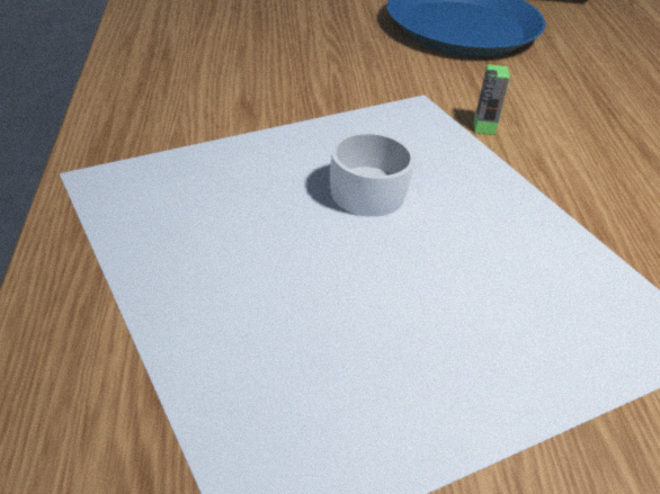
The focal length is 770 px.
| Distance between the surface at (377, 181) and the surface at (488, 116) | 14.6 centimeters |
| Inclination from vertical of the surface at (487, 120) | 0° |
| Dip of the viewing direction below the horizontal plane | 40° |
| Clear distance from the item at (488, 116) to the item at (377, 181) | 9.5 centimeters |
